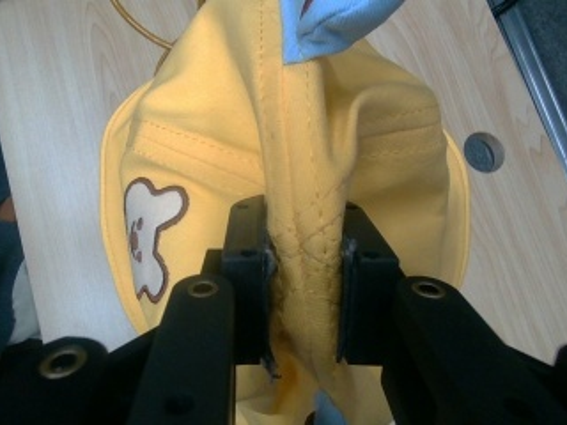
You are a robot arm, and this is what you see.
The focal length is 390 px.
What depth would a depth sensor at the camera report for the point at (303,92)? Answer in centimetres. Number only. 8.4
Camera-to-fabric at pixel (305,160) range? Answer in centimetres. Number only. 8.5
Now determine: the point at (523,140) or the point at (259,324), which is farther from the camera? point at (523,140)
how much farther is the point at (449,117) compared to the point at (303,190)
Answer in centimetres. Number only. 37.9
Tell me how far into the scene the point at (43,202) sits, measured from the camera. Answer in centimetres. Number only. 38.1
